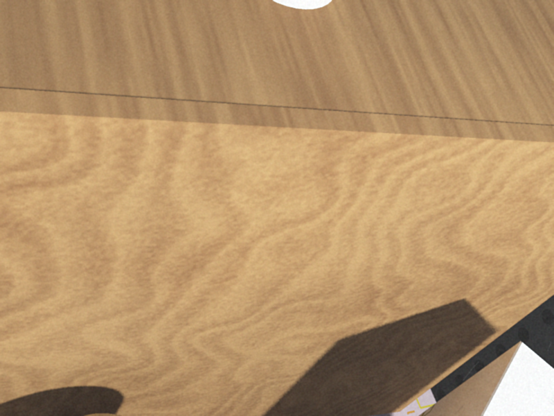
Which is the far one, point (124, 166) or point (198, 225)? Return JSON.
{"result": "point (198, 225)"}
Depth of point (224, 326) from the viewer (inches)? Return JSON.
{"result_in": 14}
Range to point (86, 209) (inches)? Return JSON.
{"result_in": 10}
